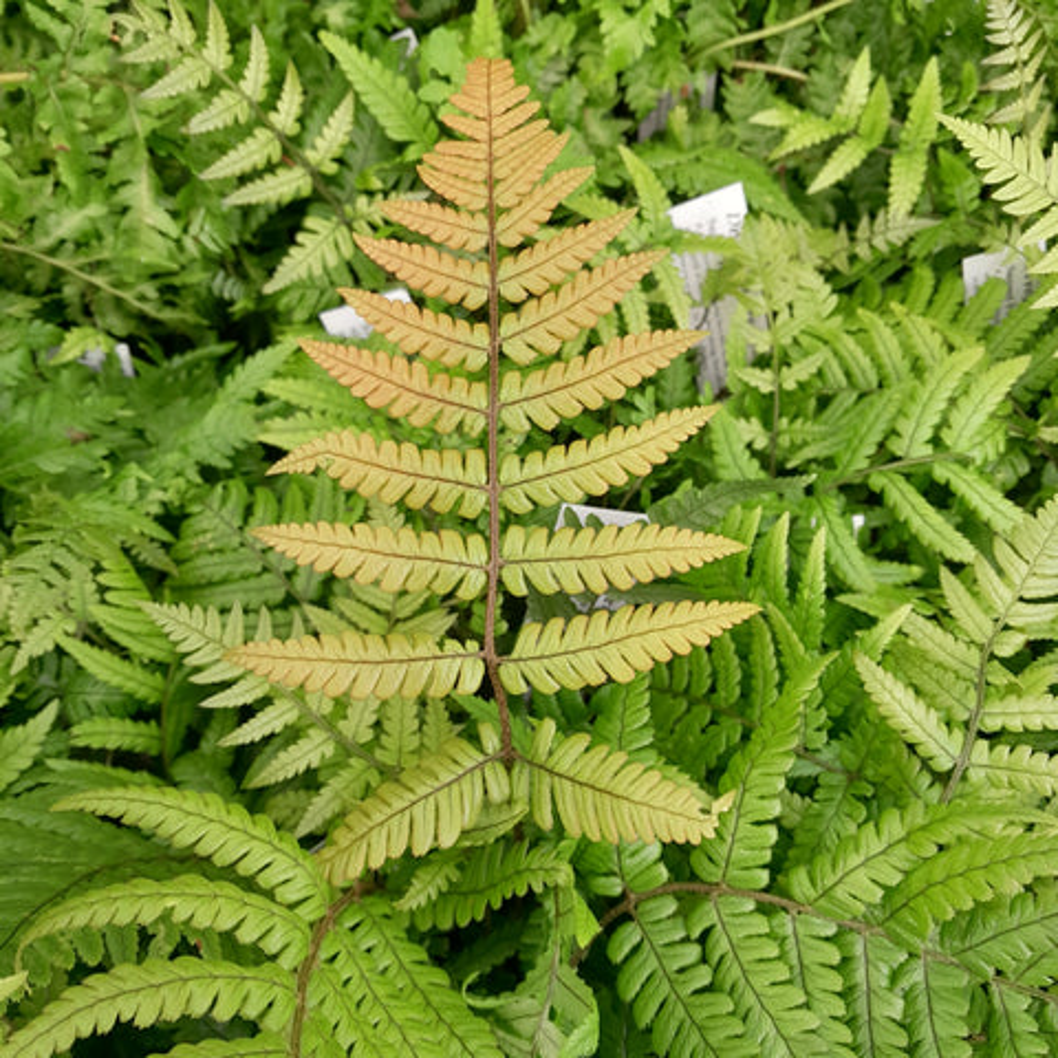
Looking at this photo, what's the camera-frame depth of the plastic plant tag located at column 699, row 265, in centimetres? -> 55.5 centimetres.
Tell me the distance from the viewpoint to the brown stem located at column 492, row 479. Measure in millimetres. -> 365 millimetres.
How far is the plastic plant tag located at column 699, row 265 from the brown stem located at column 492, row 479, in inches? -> 9.1 inches.
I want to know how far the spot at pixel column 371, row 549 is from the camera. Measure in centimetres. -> 35.0 centimetres.
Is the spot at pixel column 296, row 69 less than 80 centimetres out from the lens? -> Yes.
